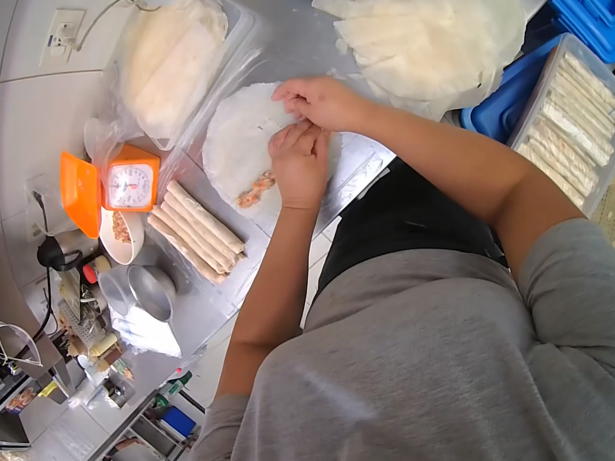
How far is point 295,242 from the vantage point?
382 millimetres

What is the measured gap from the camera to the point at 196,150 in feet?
1.69

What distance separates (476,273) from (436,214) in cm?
16.0

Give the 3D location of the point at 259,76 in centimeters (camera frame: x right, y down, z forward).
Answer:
(-7.6, -24.3, 41.1)

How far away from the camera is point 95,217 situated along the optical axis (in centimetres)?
46.8

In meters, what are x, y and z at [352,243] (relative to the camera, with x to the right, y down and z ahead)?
(0.063, 0.018, 0.404)

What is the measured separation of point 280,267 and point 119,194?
417 mm

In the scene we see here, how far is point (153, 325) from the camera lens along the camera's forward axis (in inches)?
31.77

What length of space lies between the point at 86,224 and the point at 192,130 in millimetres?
303

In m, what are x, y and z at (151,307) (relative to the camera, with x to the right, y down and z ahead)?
(-0.410, 0.205, 0.672)

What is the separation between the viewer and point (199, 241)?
0.57m

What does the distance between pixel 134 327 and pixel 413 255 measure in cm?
93.4

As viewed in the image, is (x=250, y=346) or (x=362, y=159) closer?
(x=250, y=346)

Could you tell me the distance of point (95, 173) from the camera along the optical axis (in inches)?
17.50

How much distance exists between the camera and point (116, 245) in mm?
653

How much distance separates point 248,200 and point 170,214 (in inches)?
7.98

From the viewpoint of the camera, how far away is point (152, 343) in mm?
855

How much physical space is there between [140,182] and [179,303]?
356mm

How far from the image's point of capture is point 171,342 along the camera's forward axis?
2.692ft
